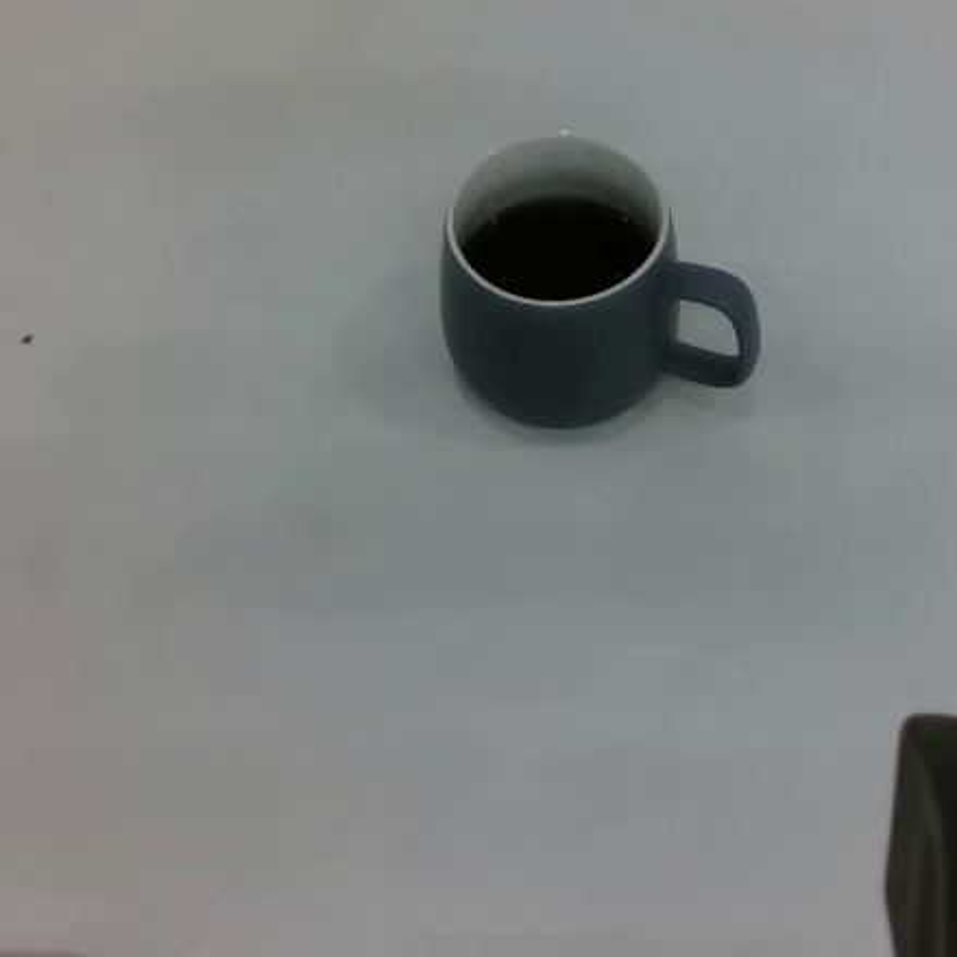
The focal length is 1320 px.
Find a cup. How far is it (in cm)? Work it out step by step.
Pixel: (550, 362)
Opposite edges: (550, 135), (624, 409)
Apparent size = sqrt((624 - 550)**2 + (409 - 135)**2) = 284 px
Physical size ~ 11.2 cm
Distance from the camera = focal length * physical size / apparent size = 1320 * 11.2 / 284 = 52.1 cm
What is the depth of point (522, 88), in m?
0.631
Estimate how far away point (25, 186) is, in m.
0.593
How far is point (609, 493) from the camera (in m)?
0.526
